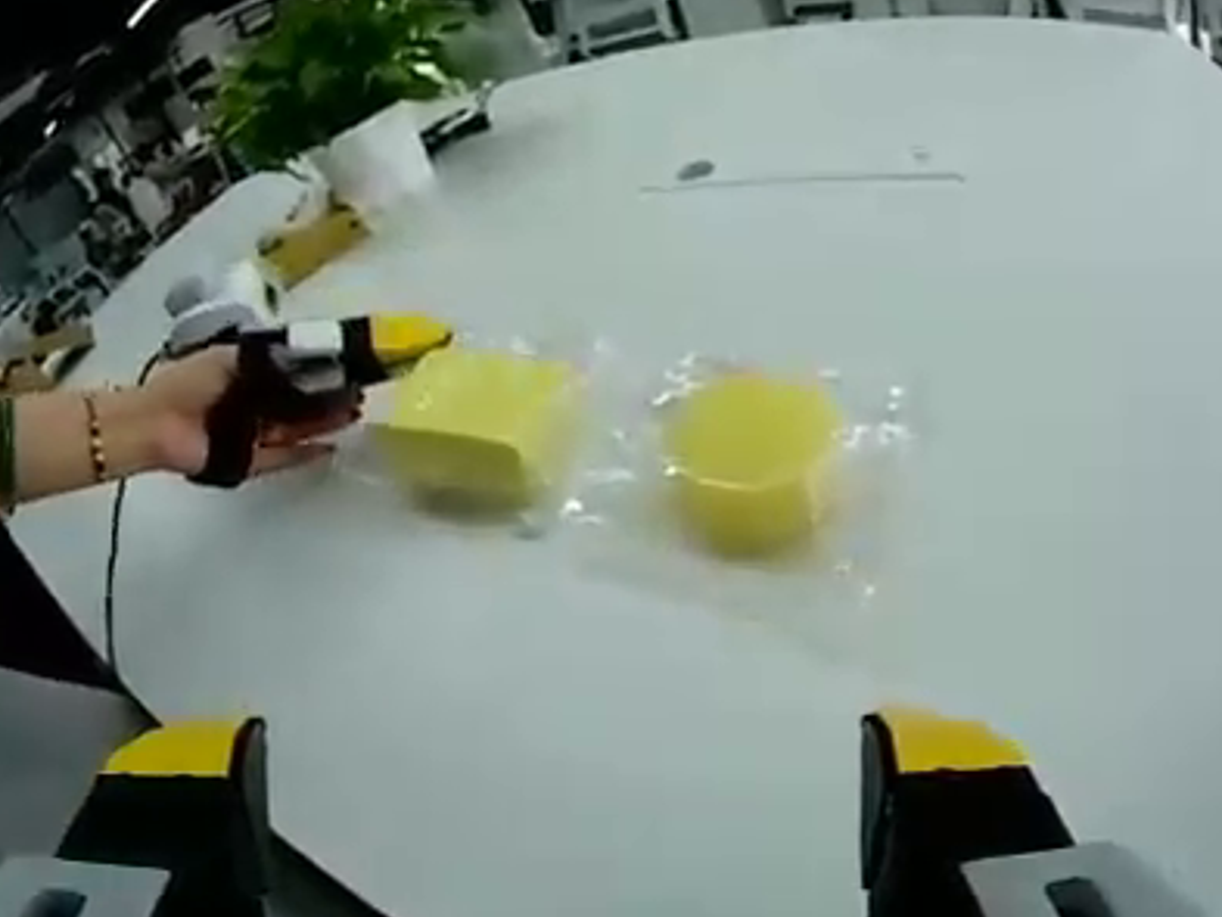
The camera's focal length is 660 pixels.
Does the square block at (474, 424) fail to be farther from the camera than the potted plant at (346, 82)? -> Yes.
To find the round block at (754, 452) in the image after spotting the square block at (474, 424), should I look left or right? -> Right.
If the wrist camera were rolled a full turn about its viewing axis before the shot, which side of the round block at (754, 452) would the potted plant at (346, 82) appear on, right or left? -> Left.
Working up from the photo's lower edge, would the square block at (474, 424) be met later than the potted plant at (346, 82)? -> No.
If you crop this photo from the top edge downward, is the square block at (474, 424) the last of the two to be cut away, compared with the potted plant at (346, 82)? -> Yes.
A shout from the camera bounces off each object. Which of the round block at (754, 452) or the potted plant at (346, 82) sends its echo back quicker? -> The round block.
